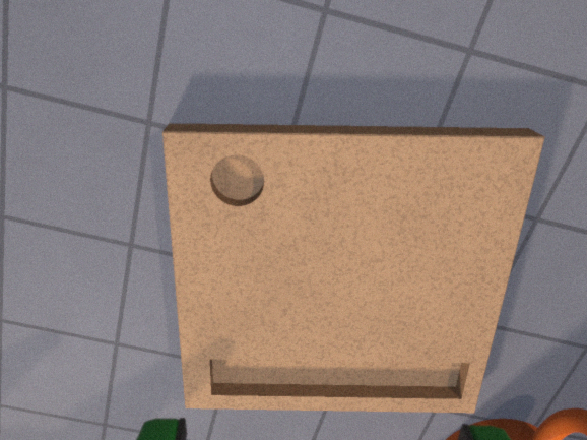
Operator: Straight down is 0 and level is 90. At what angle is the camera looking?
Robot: approximately 24°
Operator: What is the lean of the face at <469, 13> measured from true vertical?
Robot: approximately 90°
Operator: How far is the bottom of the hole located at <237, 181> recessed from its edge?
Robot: approximately 6 mm
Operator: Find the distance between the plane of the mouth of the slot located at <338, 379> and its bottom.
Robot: approximately 8 mm
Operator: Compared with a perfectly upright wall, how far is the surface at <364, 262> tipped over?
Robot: approximately 90°
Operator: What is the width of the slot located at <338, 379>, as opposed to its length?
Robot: approximately 20 mm
